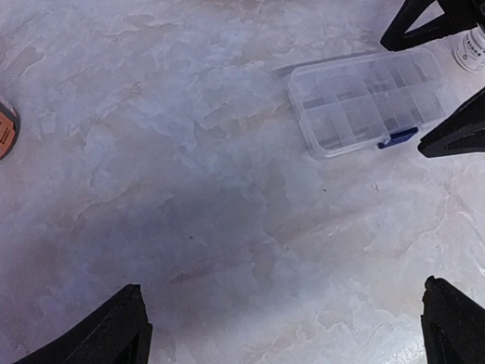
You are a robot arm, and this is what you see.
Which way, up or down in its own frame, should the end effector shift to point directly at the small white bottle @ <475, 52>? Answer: up
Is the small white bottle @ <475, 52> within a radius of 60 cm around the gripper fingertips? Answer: yes
